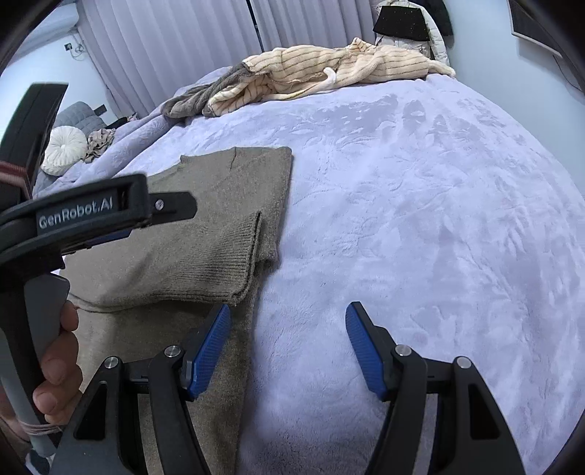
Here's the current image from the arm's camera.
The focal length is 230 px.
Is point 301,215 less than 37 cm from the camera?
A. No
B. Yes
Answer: B.
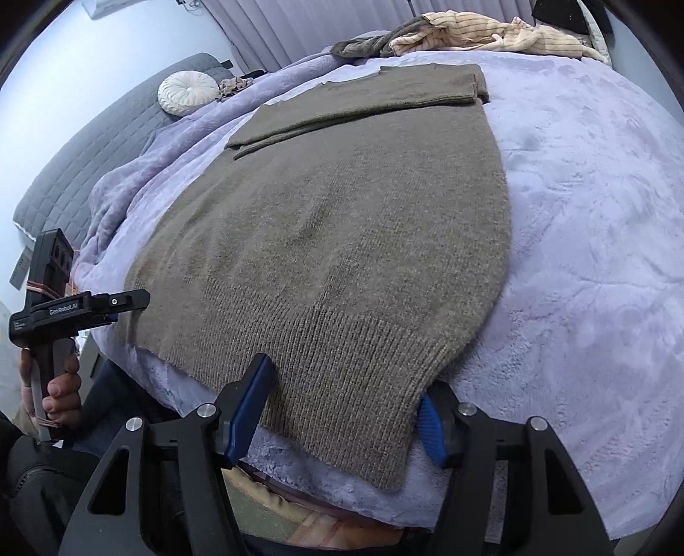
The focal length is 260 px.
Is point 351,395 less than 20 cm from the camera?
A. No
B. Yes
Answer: B.
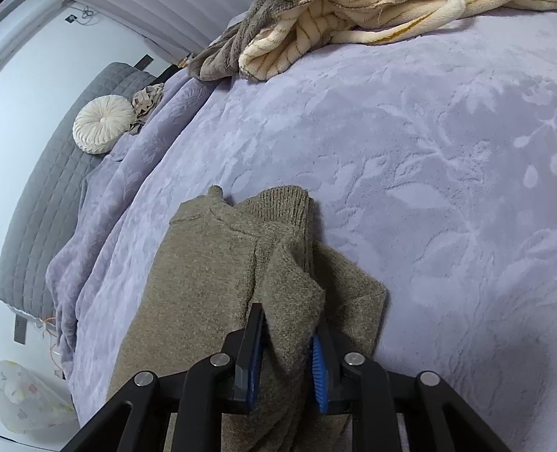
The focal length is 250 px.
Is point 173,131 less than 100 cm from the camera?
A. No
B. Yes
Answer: B.
